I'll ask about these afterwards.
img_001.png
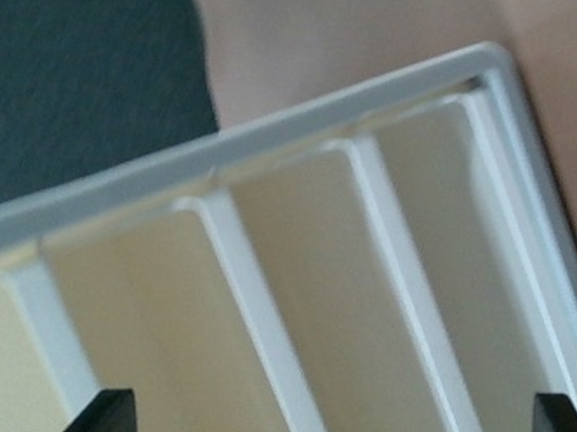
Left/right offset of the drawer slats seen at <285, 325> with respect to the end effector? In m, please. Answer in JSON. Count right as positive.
{"right_m": -0.03}

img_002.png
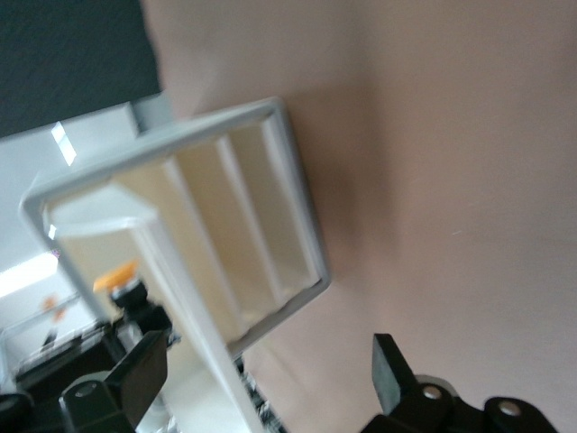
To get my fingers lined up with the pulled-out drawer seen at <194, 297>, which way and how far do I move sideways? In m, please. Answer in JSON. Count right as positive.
{"right_m": -0.08}

